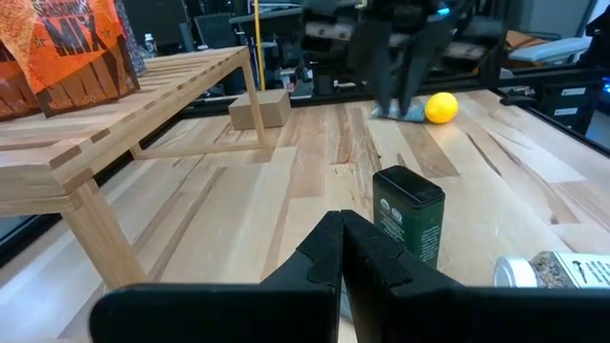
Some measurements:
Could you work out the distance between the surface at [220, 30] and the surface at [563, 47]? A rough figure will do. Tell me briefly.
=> Around 2015 mm, point to point.
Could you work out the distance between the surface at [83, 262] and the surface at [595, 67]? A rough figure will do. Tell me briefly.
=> Around 984 mm, point to point.
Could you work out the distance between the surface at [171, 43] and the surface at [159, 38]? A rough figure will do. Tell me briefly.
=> Around 75 mm, point to point.
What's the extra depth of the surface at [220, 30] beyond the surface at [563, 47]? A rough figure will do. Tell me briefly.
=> Around 1239 mm deeper.
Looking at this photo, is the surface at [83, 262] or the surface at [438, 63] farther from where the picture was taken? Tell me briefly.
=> The surface at [83, 262] is further.
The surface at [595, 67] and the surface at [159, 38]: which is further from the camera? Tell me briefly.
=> It would be the surface at [159, 38].
